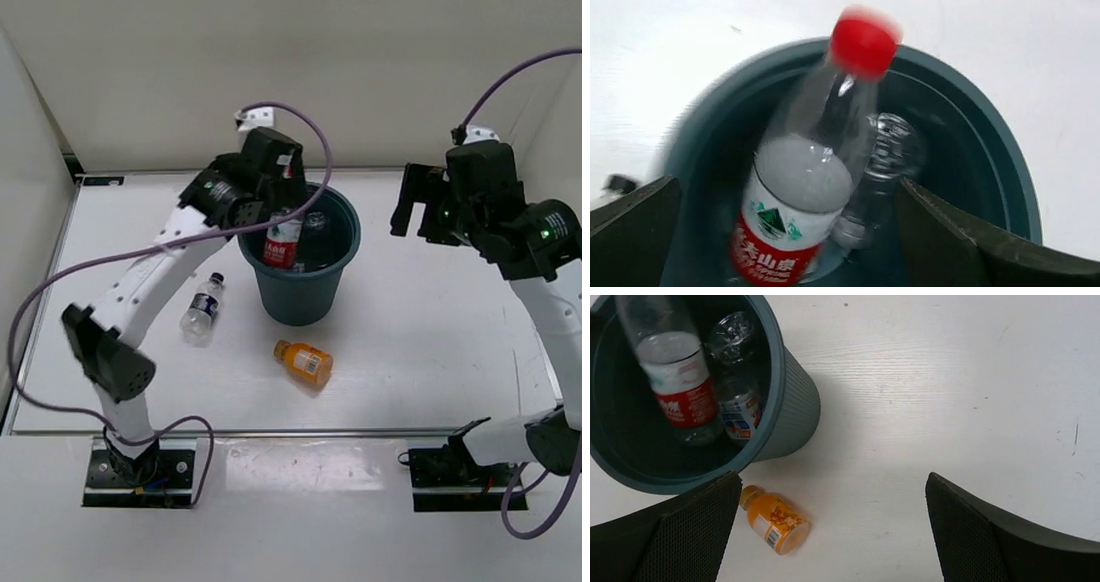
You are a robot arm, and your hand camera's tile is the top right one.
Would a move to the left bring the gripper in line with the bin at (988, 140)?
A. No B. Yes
A
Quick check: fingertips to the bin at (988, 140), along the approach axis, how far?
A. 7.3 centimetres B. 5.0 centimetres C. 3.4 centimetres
A
